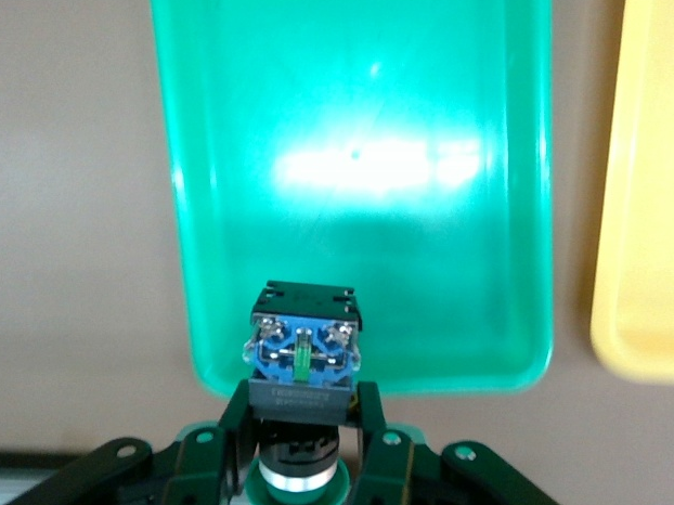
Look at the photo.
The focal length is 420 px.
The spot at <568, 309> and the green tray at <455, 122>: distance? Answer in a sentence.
Taking depth into account, the spot at <568, 309> and the green tray at <455, 122> are 6 in apart.
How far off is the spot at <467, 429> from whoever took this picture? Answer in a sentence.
The scene depth at the spot at <467, 429> is 13 in.
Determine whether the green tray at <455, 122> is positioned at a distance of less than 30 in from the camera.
Yes
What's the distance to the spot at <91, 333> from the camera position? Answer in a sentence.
The camera's distance to the spot at <91, 333> comes out to 13 in.
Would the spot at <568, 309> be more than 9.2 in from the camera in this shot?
Yes
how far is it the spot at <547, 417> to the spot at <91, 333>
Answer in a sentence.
A straight line from the spot at <547, 417> to the spot at <91, 333> would be 14 in long.
